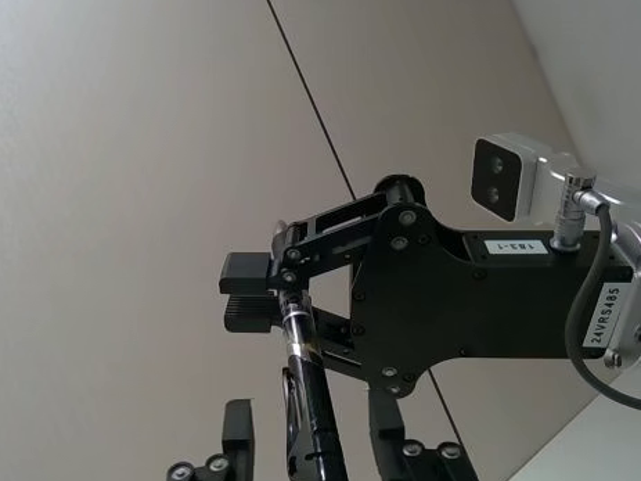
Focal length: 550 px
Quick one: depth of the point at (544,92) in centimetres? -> The estimated depth of the point at (544,92) from the camera is 82.3 cm.
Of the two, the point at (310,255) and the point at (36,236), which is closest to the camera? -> Between the point at (310,255) and the point at (36,236), the lens is nearest to the point at (310,255).
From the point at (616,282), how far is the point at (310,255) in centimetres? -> A string stretched from the point at (616,282) to the point at (310,255) would measure 11.5 cm.
